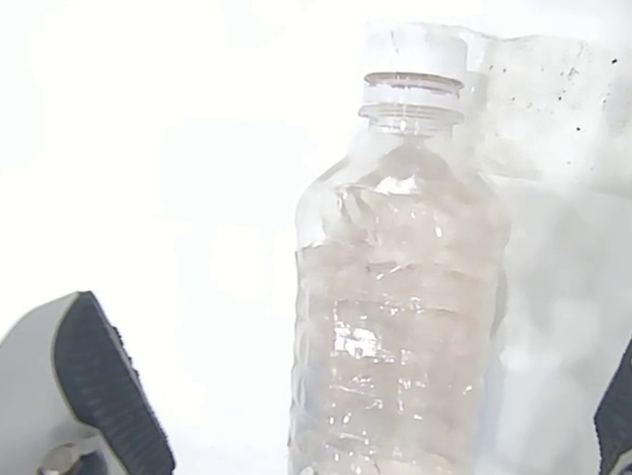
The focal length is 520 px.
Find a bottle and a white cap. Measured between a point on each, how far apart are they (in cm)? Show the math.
Bottle: pixel (401, 228), depth ≈ 13.6 cm
White cap: pixel (410, 47), depth ≈ 13.7 cm
Gap across the image ≈ 4.9 cm
Depth gap = 13.7 − 13.6 = 0.1 cm
Straight-line distance = √(gap across the image² + depth gap²) = √(4.9² + 0.1²) = 4.9 cm
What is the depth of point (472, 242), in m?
0.139
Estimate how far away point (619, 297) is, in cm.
18.3
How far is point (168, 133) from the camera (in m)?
0.205
